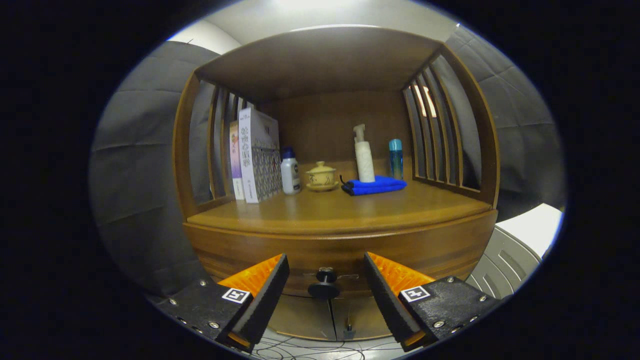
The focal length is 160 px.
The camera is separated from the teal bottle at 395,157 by 40.2 centimeters.
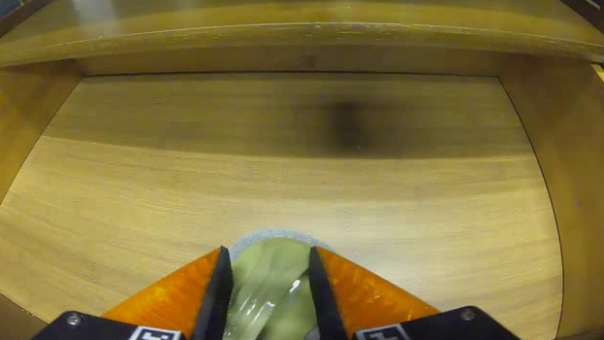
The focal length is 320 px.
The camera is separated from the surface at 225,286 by 12.3 centimeters.
